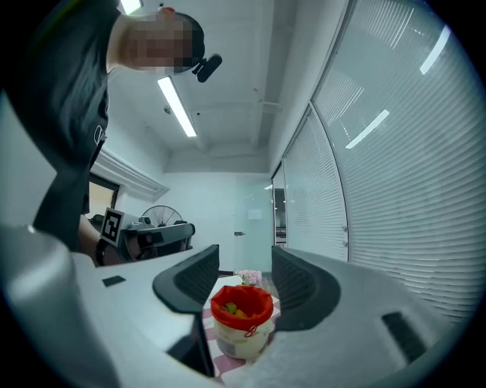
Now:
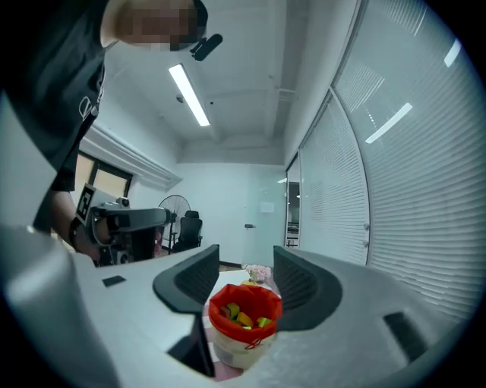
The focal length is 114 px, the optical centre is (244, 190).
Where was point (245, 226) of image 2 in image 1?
[235, 233]
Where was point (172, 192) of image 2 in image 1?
[159, 202]
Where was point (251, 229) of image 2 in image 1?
[241, 237]
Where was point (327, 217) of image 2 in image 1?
[310, 221]
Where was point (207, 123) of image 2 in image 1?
[194, 134]
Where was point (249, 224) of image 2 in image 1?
[238, 232]
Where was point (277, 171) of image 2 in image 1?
[263, 179]
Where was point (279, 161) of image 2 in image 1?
[264, 169]
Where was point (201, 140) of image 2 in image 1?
[188, 150]
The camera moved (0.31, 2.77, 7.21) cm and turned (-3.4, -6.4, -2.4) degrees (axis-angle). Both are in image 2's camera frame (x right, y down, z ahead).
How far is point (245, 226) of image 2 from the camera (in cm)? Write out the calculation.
Same point in image 1: (235, 233)
Lens distortion: small
Corrected for the turn = (235, 233) rotated by (3.4, 6.4, 2.4) degrees = (246, 225)
Disparity in x = 246 - 245 = 1 px, too small to triangulate
Depth ≈ 238.8 cm
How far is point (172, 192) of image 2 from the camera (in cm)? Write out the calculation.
Same point in image 1: (159, 202)
Lens distortion: too large to triangulate
Depth ≈ 290.1 cm
